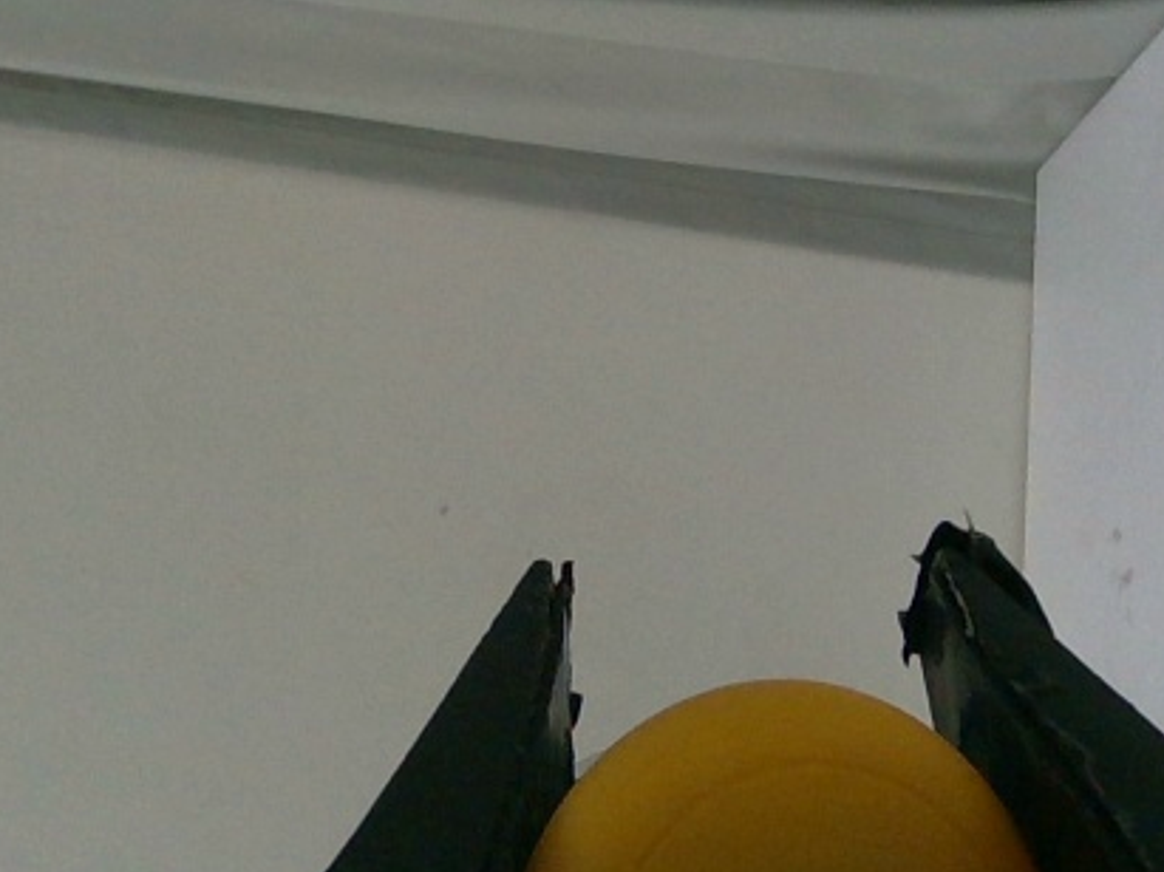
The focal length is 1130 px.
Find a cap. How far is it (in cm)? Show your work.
Location: (791, 839)
Endpoints: (548, 835), (1018, 835)
Size in the image = 1018 - 548 = 470 px
Real size: about 3.1 cm
Depth = focal length * real size / size in the image = 1130 * 3.1 / 470 = 7.5 cm
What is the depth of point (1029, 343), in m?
0.836
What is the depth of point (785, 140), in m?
0.826
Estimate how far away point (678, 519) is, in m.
0.803
